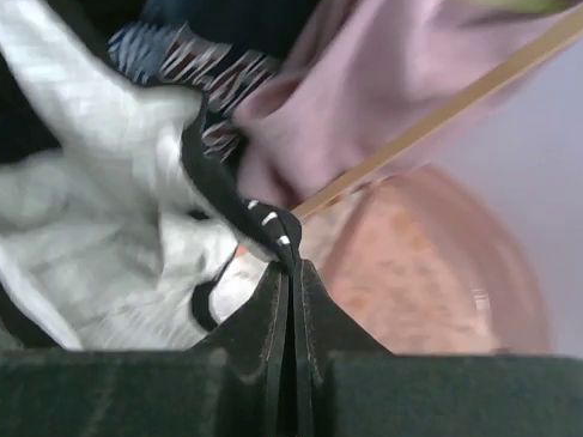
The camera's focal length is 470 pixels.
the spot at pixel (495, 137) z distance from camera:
24.7 in
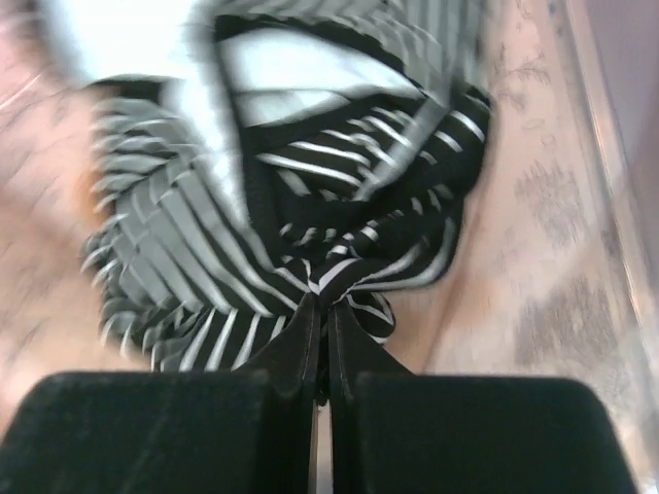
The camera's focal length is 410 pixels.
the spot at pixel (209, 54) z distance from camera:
7.4 in
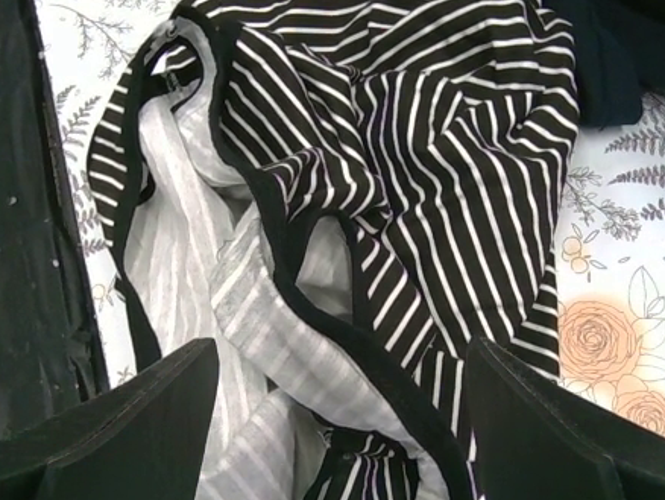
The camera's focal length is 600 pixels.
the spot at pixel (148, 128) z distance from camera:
11.1 in
